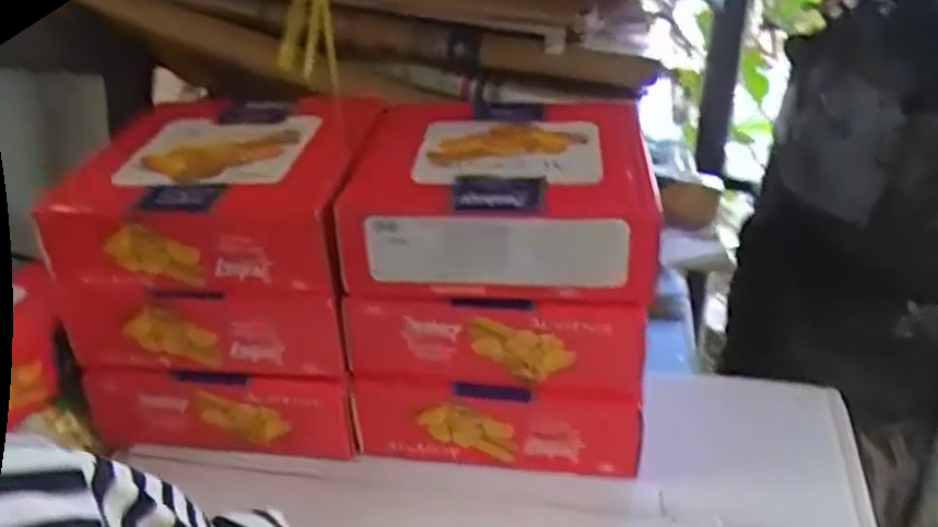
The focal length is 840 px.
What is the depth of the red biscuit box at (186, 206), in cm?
84.2
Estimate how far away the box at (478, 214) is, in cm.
81.0
